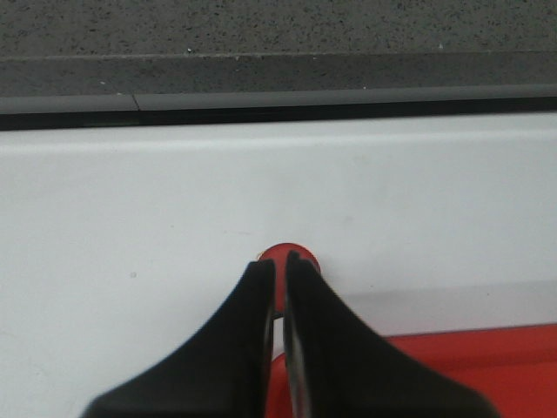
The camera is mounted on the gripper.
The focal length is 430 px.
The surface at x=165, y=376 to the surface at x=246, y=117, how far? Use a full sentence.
Measured point to point, the surface at x=165, y=376 and the surface at x=246, y=117 are 307 mm apart.

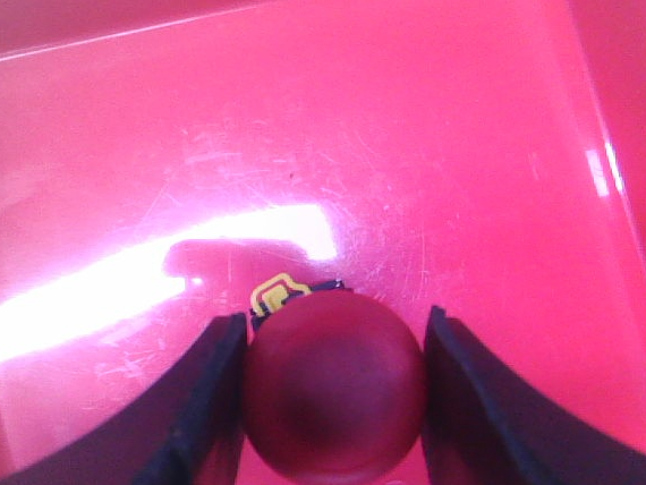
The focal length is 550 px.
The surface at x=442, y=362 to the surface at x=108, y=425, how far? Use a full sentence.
Measured point to point, the surface at x=442, y=362 and the surface at x=108, y=425 are 56 mm apart.

